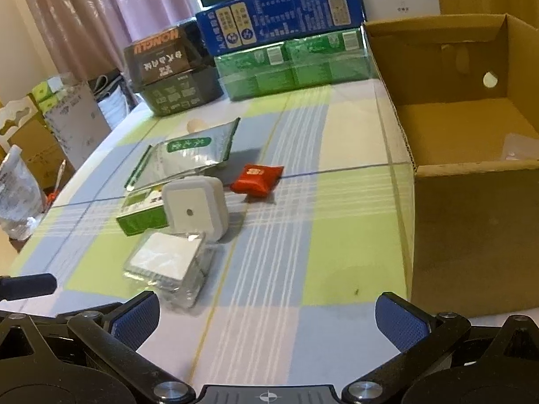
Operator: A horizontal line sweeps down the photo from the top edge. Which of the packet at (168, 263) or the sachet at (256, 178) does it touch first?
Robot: The sachet.
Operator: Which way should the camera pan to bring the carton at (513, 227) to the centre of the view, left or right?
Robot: Right.
